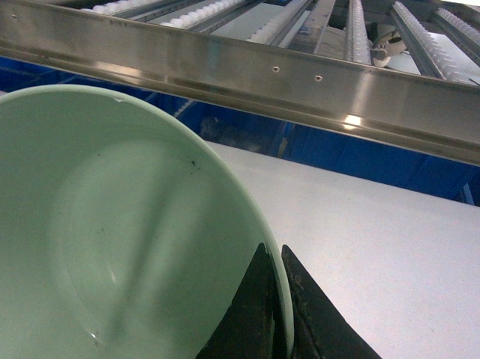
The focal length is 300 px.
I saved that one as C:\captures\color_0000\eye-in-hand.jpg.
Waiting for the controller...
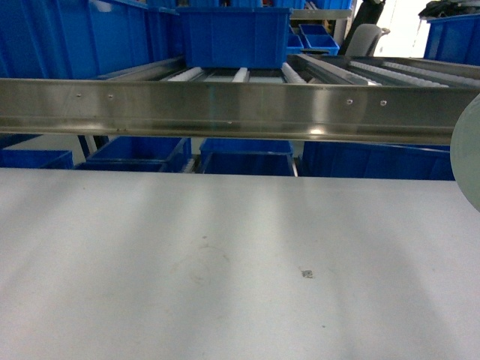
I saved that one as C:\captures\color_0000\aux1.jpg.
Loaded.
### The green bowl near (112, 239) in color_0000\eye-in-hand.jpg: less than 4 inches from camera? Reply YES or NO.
NO

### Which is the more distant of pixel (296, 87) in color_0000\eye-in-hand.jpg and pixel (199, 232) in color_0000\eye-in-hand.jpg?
pixel (296, 87) in color_0000\eye-in-hand.jpg

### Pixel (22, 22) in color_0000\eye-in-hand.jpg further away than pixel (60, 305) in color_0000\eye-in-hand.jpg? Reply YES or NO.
YES

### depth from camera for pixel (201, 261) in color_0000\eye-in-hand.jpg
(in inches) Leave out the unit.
4.6

